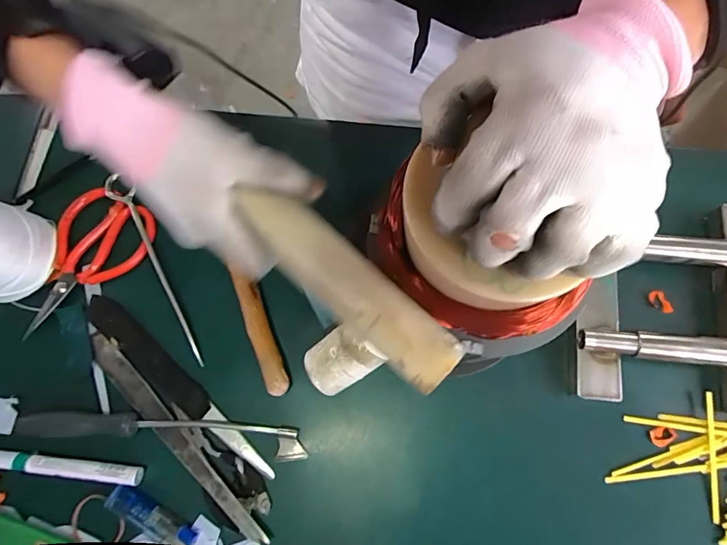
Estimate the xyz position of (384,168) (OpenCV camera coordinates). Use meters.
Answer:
(0.023, -0.106, 0.441)

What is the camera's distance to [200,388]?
16.43 inches

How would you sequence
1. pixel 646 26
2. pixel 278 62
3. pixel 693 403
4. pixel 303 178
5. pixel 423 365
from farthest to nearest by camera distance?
pixel 278 62 → pixel 693 403 → pixel 303 178 → pixel 423 365 → pixel 646 26

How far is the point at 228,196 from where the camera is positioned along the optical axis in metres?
0.264

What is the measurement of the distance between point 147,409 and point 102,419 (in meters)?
0.040

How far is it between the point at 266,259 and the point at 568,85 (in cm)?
20.4

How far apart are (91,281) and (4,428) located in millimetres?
148

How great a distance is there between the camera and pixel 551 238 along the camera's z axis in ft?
0.536

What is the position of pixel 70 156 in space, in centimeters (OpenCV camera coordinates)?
(-31.2, -12.5, 48.5)

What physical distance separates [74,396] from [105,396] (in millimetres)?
31

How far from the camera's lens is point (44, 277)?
0.443 m

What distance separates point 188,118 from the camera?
258 millimetres

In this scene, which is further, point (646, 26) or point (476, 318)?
point (476, 318)

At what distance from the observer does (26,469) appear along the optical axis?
39.6cm

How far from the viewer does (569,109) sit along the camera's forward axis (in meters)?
0.157

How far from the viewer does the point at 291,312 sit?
43.4cm

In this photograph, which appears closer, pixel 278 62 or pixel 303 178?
pixel 303 178

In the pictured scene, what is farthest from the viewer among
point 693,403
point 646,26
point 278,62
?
point 278,62

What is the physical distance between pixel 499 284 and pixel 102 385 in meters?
0.389

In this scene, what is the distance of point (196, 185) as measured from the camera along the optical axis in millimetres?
258

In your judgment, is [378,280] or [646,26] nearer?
[646,26]

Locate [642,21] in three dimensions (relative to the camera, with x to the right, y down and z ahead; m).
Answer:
(0.118, -0.106, 0.174)

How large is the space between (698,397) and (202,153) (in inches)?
18.08
